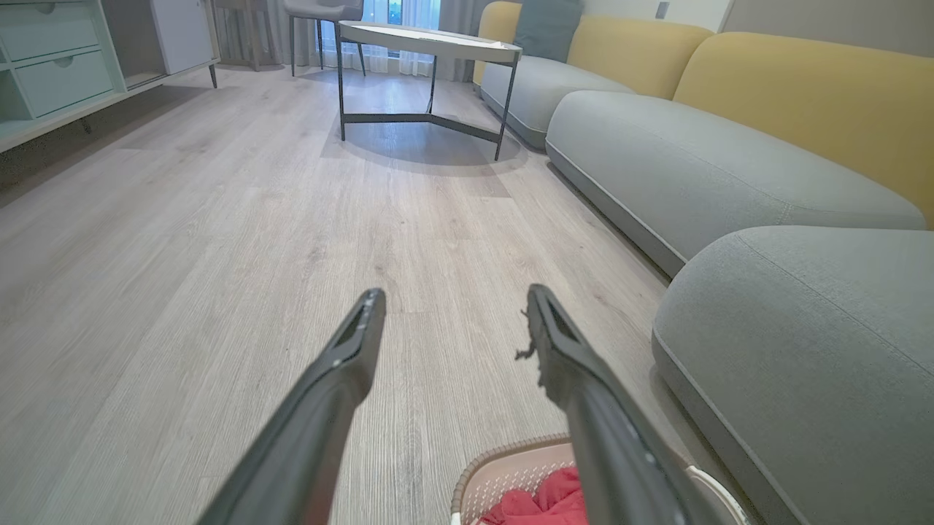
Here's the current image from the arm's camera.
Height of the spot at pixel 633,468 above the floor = 50.8 centimeters.
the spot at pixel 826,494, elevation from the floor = 17.5 centimeters.
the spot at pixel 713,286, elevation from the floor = 26.4 centimeters.
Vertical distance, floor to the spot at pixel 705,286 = 25.7 centimeters.
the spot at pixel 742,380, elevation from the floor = 19.2 centimeters.
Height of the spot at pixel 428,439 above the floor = 0.0 centimeters.
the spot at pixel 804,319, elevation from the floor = 30.7 centimeters.
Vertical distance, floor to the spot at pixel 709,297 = 24.8 centimeters.
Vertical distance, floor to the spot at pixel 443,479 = 0.0 centimeters.
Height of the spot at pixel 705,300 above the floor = 24.0 centimeters.
